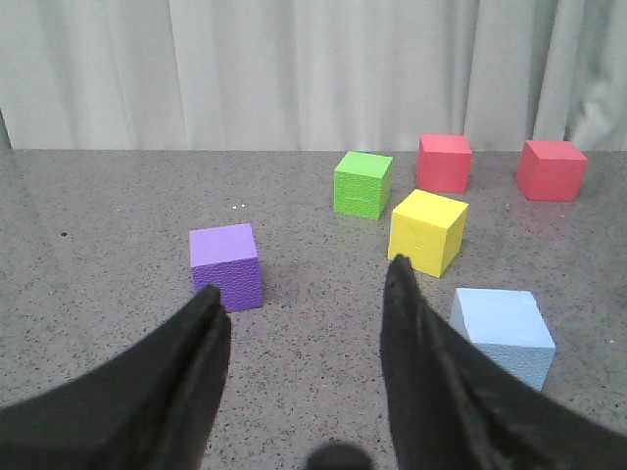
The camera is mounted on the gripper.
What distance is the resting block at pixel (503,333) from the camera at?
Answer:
Approximately 356 mm
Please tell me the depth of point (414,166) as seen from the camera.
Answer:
Approximately 729 mm
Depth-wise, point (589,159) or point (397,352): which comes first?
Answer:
Point (397,352)
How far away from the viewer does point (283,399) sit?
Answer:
Approximately 377 mm
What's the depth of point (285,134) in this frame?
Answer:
Approximately 772 mm
